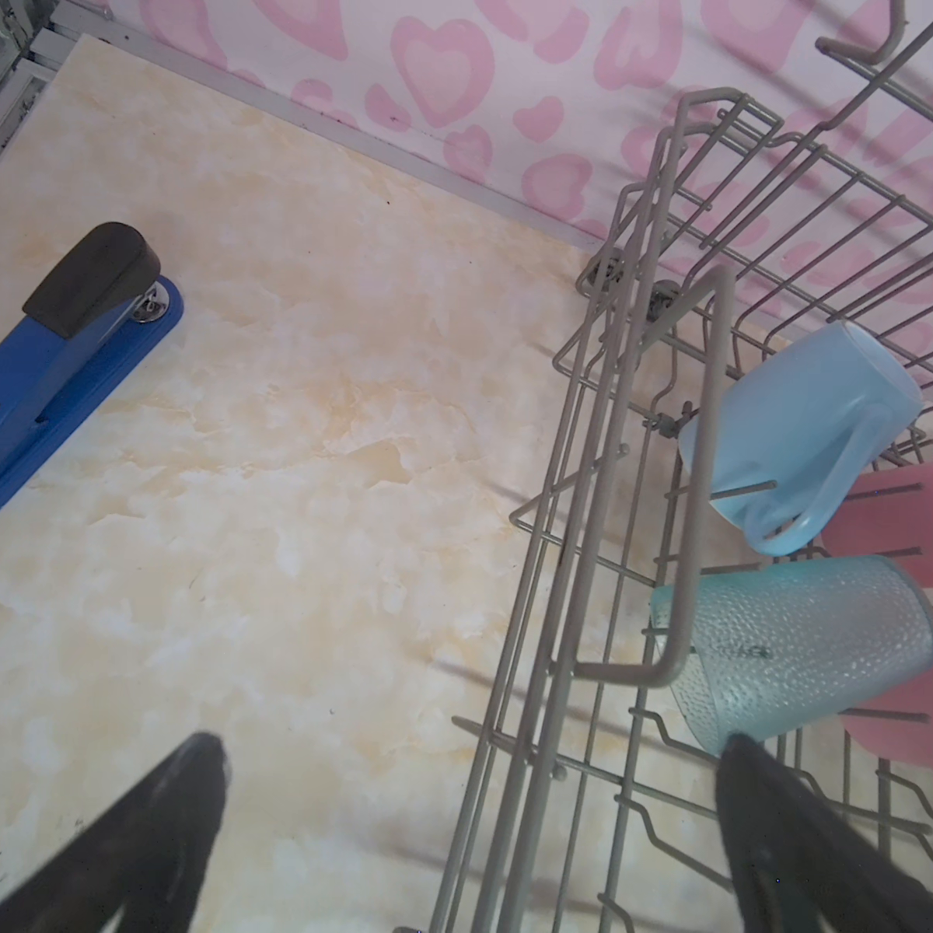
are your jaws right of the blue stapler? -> yes
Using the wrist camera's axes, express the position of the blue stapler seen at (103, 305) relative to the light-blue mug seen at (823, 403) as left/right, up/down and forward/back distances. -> left by 0.368 meters, up by 0.045 meters and back by 0.007 meters
